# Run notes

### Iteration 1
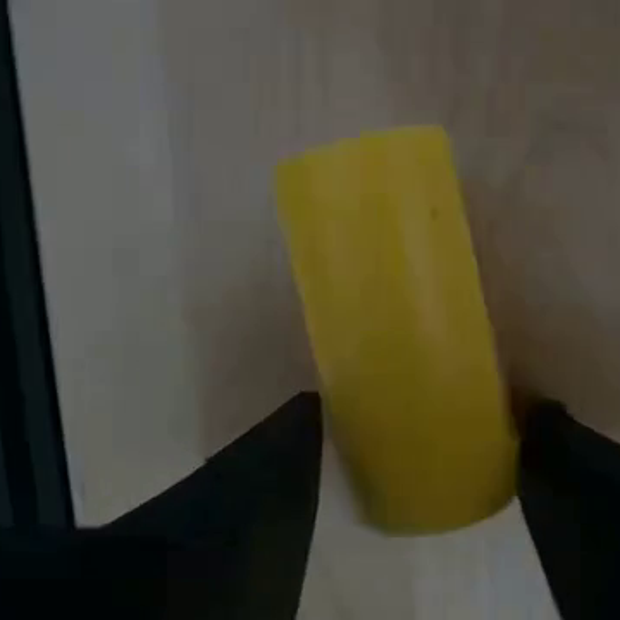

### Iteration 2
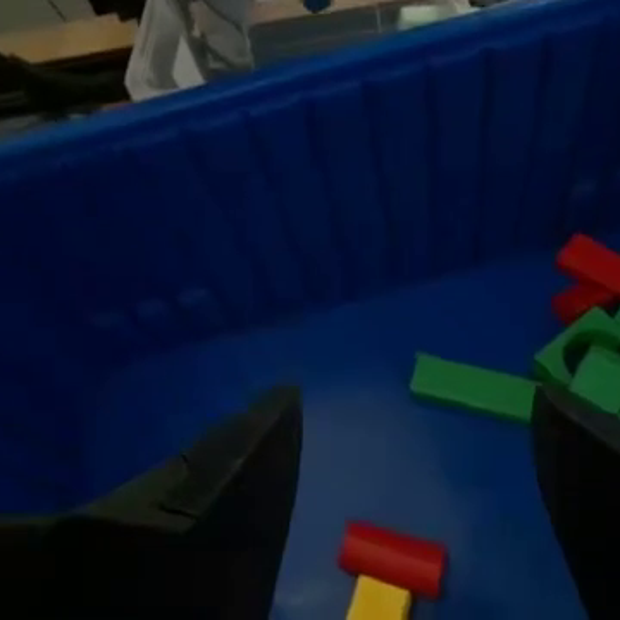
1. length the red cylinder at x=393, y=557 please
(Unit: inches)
2.2
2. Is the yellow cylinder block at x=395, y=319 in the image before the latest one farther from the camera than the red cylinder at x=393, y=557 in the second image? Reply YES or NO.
NO.
